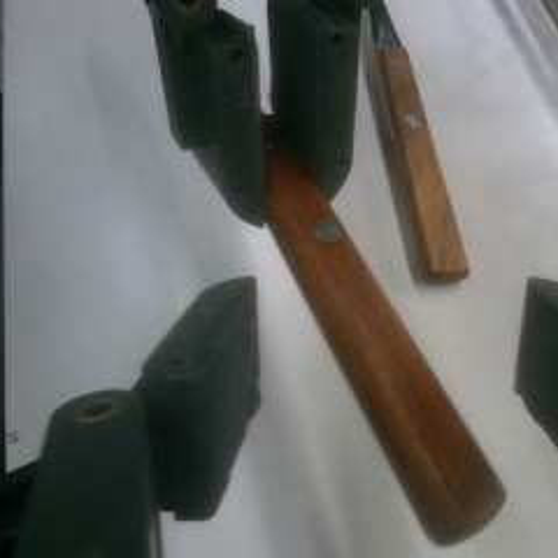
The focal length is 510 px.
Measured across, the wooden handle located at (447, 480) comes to 0.014 metres.
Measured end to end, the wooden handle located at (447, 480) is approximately 0.078 metres.
